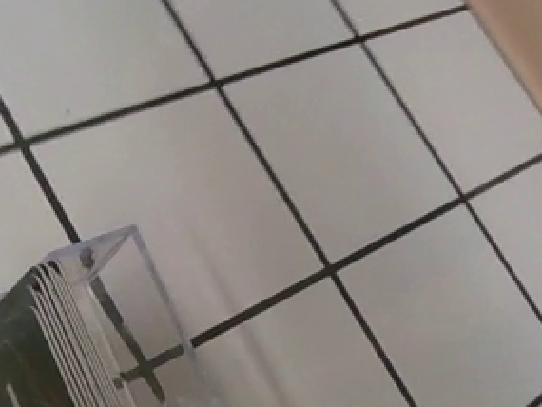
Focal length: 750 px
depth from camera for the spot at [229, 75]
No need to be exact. 35 centimeters.
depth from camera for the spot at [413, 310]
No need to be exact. 34 centimeters.
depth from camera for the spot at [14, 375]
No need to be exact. 16 centimeters.
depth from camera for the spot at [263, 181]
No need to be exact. 34 centimeters.
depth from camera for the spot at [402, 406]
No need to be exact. 32 centimeters.
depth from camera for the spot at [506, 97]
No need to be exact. 45 centimeters.
